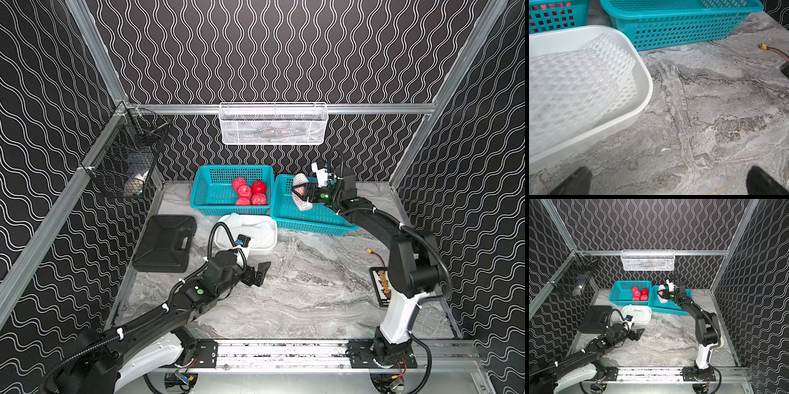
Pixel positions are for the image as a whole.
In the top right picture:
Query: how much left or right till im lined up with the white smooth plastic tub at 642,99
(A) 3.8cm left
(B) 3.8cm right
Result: A
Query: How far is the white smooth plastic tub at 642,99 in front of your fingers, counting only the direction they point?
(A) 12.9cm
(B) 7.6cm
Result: A
